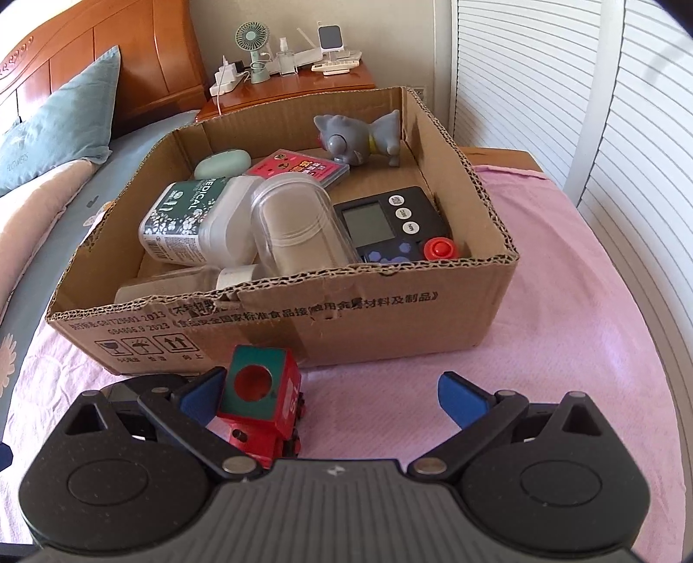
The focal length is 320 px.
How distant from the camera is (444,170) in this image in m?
0.196

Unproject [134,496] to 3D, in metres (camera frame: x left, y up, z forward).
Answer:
(0.036, -0.036, 0.042)

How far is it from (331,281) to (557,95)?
2.176 ft

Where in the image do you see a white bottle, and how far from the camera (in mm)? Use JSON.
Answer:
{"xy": [195, 221], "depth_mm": 185}

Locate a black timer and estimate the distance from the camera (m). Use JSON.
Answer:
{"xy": [389, 224], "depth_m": 0.209}

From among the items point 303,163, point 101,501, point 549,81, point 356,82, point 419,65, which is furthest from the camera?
point 419,65

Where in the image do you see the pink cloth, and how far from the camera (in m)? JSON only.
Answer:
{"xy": [563, 346], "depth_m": 0.166}

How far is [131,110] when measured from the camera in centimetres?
78.6

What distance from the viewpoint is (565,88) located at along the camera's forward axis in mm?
394

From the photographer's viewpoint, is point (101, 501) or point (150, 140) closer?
point (101, 501)

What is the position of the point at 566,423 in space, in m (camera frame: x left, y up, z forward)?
(-0.062, -0.034, 0.065)

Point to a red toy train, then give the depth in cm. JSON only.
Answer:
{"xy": [264, 415], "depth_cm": 11.5}

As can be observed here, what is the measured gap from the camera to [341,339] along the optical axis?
0.152 metres

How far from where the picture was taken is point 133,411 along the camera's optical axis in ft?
0.237

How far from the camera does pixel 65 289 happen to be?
15.1 cm

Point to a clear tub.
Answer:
[299, 224]

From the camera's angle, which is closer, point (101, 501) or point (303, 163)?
point (101, 501)

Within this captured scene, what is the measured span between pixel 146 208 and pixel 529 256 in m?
0.322

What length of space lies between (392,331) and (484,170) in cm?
23.1

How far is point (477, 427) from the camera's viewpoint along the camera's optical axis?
7.0 cm

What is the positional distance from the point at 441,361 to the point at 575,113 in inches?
22.59

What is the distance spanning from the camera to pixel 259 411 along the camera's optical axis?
11.6 centimetres

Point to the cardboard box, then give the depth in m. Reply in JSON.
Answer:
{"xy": [389, 320], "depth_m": 0.141}
